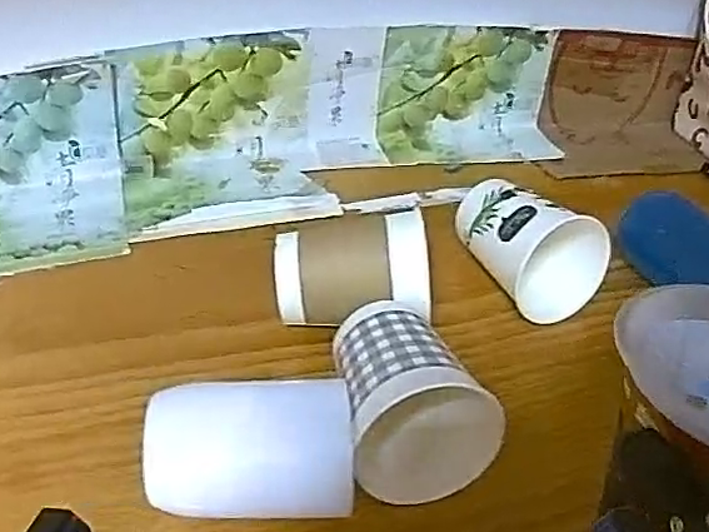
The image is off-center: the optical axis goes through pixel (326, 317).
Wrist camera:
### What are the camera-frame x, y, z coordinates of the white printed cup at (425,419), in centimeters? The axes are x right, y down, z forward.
4.1, 4.5, 33.6

